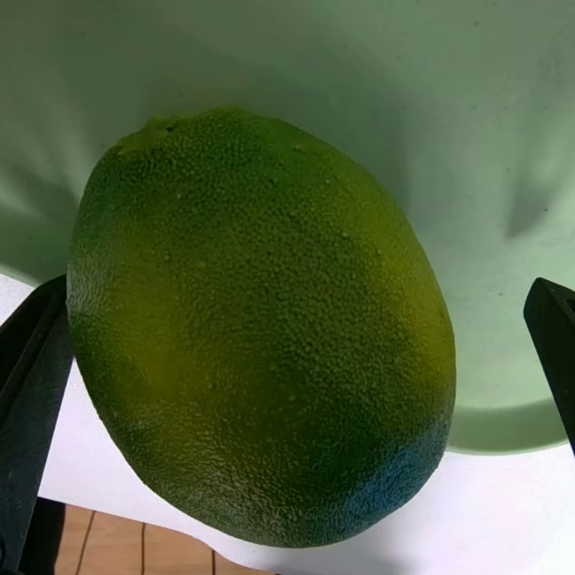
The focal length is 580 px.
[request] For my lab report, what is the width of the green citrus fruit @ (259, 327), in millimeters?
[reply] It measures about 54 mm.
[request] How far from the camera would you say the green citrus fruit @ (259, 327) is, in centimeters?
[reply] The depth is 7.6 cm.
